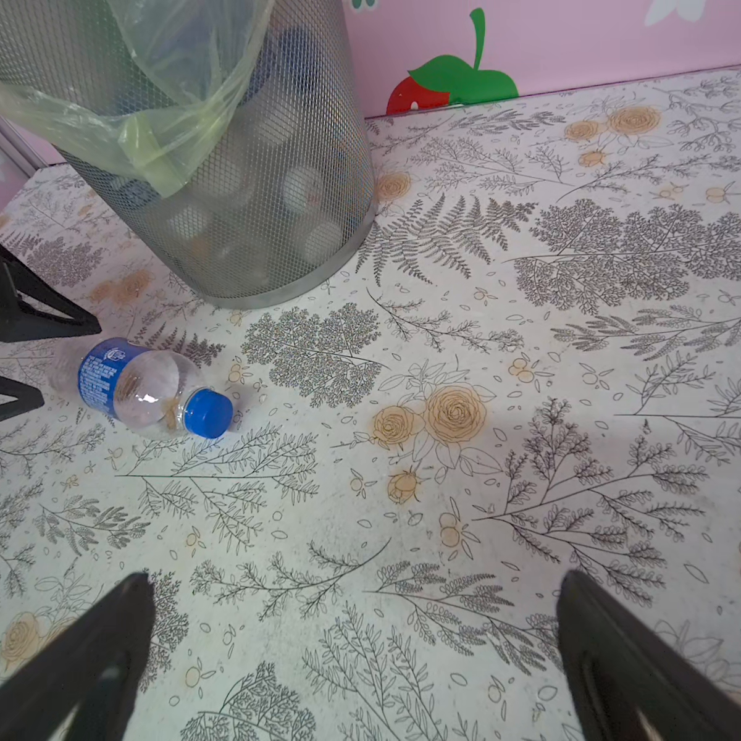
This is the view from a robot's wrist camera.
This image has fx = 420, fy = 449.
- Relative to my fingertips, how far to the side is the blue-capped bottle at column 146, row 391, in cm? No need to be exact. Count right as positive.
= -15
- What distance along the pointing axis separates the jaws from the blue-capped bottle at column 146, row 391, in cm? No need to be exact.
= 19
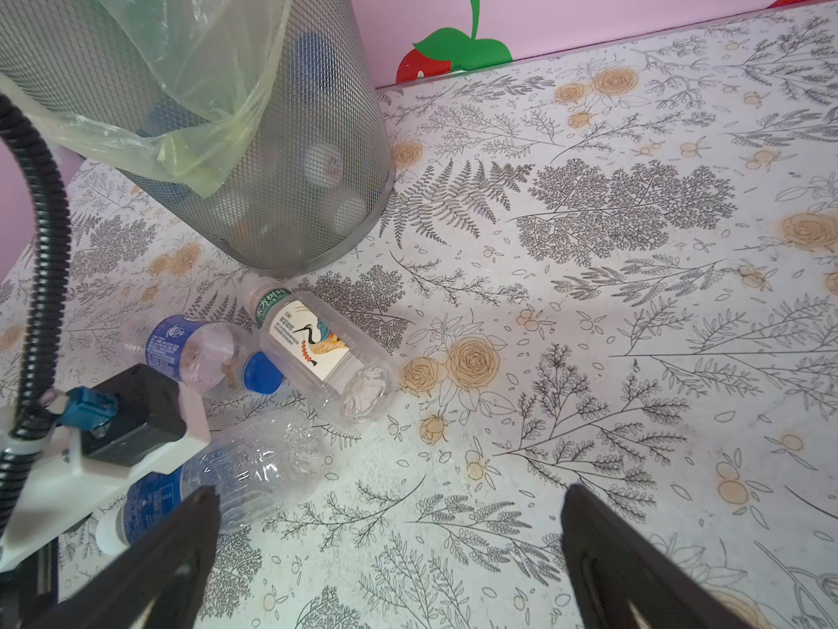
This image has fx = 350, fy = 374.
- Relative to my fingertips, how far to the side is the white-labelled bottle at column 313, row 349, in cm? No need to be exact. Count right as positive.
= -5
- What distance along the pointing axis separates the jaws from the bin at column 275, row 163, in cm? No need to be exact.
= 21
